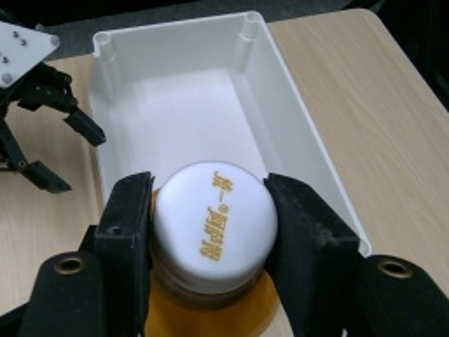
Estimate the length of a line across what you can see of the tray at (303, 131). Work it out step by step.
Physical size ≈ 22.2 cm
Edge pixels: (98, 160), (315, 131)
Size in the image = √((315 - 98)² + (160 - 131)²) = 219 px
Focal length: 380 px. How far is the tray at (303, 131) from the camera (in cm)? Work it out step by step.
Depth = focal length × physical size / size in the image = 380 × 22.2 / 219 = 38.5 cm
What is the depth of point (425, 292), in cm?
6.1
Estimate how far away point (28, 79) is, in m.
0.328
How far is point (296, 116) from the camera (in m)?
0.390
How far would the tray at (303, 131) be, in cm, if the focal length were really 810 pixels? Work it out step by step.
Depth = focal length × physical size / size in the image = 810 × 22.2 / 219 = 82.1 cm
